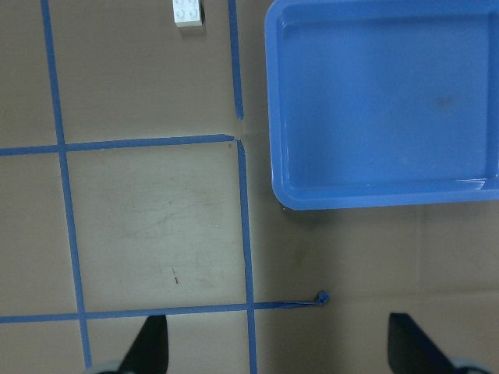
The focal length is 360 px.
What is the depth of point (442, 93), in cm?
47.5
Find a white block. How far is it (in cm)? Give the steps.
Pixel: (188, 12)
Opposite edges: (174, 13), (200, 11)
Apparent size = sqrt((200 - 174)**2 + (13 - 11)**2) = 26 px
Physical size ~ 3.3 cm
Depth = focal length * physical size / apparent size = 360 * 3.3 / 26 = 45.7 cm
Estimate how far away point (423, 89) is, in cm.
47.4
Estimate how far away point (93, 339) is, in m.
0.517
